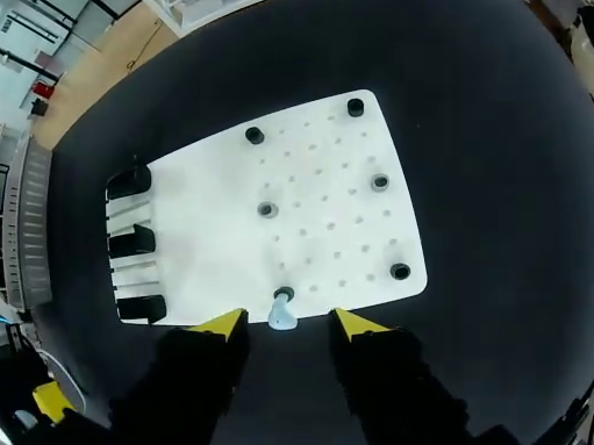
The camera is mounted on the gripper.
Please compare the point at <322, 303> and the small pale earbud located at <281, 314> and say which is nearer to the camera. the small pale earbud located at <281, 314>
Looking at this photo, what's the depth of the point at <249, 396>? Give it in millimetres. 176mm
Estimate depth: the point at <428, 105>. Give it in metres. 0.164m
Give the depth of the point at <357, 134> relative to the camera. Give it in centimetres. 17.1cm
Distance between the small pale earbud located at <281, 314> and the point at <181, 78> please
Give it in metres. 0.265m
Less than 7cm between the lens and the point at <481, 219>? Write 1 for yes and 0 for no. 0
